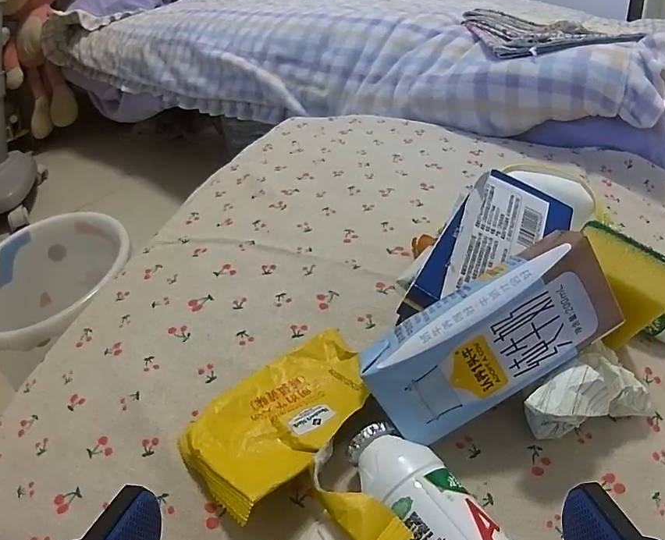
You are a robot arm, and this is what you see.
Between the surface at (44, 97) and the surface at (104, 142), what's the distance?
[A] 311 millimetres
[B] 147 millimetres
[A] 311 millimetres
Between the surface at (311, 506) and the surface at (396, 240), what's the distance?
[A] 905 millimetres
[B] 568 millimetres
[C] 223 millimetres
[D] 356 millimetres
[C] 223 millimetres
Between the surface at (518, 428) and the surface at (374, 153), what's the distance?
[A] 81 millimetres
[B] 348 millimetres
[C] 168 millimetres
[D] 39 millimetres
[B] 348 millimetres
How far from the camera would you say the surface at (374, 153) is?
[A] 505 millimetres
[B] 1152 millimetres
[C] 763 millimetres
[A] 505 millimetres
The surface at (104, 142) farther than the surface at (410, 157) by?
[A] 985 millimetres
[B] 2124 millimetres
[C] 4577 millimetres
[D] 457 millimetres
[A] 985 millimetres
